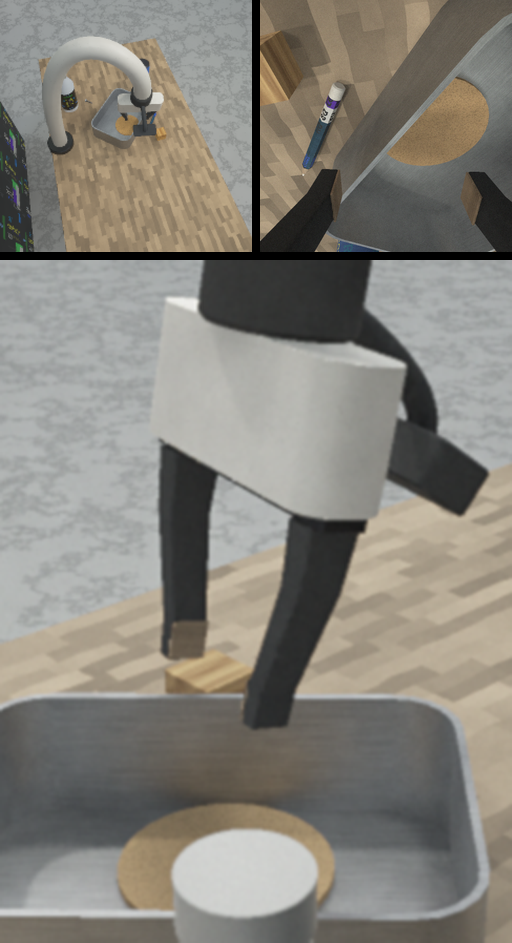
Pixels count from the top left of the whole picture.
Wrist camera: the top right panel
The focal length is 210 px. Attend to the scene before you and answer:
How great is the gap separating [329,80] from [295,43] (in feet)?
0.10

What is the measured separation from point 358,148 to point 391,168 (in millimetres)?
68

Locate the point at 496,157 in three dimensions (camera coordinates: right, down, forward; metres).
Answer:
(0.102, 0.029, 0.199)

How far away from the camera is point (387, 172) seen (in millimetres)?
209

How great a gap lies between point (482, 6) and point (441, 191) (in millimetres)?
188

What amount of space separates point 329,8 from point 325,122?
7.7 cm

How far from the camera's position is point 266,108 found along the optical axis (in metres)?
0.16

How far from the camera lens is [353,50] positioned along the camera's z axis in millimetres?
137

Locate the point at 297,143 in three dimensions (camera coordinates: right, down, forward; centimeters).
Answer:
(-7.9, 1.5, 18.6)

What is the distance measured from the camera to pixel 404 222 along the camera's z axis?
0.22 metres

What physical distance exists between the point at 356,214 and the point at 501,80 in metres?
0.16

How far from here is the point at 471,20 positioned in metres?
0.09

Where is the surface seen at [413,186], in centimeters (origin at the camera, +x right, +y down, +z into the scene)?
(2.9, 6.4, 22.5)

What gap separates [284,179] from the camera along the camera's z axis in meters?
0.22

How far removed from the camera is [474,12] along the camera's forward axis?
0.296 feet

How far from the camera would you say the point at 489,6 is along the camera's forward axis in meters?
0.09

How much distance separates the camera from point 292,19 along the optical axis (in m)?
0.12
